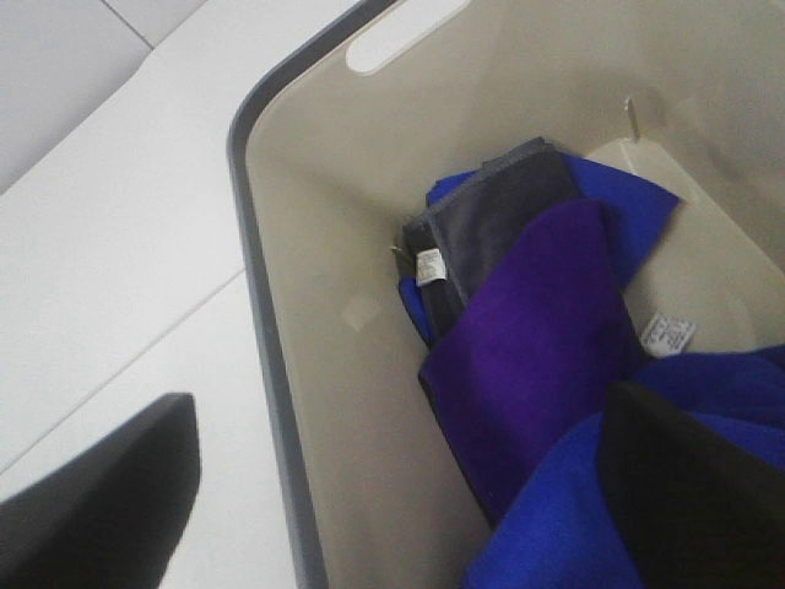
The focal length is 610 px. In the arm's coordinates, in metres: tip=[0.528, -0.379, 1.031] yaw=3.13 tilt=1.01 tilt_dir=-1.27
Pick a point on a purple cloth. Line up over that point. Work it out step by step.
Purple cloth: pixel (540, 333)
Spot straight below the gripper: (613, 588)
Gap right in the picture ~ -0.004 m
Gap up in the picture ~ 0.123 m
Picture right, in the arm's axes = (cos(yaw), sin(yaw)) = (cos(3.13), sin(3.13)) = (-1.000, 0.012)
Picture up, in the arm's axes = (-sin(yaw), cos(yaw)) = (-0.012, -1.000)
Move = gap right * picture right + gap up * picture up = -0.004 * (-1.000, 0.012) + 0.123 * (-0.012, -1.000) = (0.003, -0.123) m
New position = tip + move = (0.528, -0.379) + (0.003, -0.123) = (0.531, -0.502) m
Distance to move = sqrt(0.003**2 + (-0.123)**2) = 0.123 m
Lined up already (within 0.02 m)? 0.123 >= 0.02, so no
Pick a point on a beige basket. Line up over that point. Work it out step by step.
Beige basket: pixel (269, 356)
Spot straight below the gripper: (613, 588)
Gap right in the picture ~ -0.096 m
Gap up in the picture ~ 0.072 m
Picture right, in the arm's axes = (cos(yaw), sin(yaw)) = (cos(3.13), sin(3.13)) = (-1.000, 0.012)
Picture up, in the arm's axes = (-sin(yaw), cos(yaw)) = (-0.012, -1.000)
Move = gap right * picture right + gap up * picture up = -0.096 * (-1.000, 0.012) + 0.072 * (-0.012, -1.000) = (0.095, -0.073) m
New position = tip + move = (0.528, -0.379) + (0.095, -0.073) = (0.623, -0.452) m
Distance to move = sqrt(0.095**2 + (-0.073)**2) = 0.120 m
Lined up already (within 0.02 m)? 0.120 >= 0.02, so no
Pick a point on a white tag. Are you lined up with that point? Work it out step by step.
White tag: pixel (431, 266)
Spot straight below the gripper: (613, 588)
Gap right in the picture ~ -0.073 m
Gap up in the picture ~ 0.195 m
Picture right, in the arm's axes = (cos(yaw), sin(yaw)) = (cos(3.13), sin(3.13)) = (-1.000, 0.012)
Picture up, in the arm's axes = (-sin(yaw), cos(yaw)) = (-0.012, -1.000)
Move = gap right * picture right + gap up * picture up = -0.073 * (-1.000, 0.012) + 0.195 * (-0.012, -1.000) = (0.071, -0.196) m
New position = tip + move = (0.528, -0.379) + (0.071, -0.196) = (0.599, -0.575) m
Distance to move = sqrt(0.071**2 + (-0.196)**2) = 0.208 m
Lined up (within 0.02 m)? 0.208 >= 0.02, so no
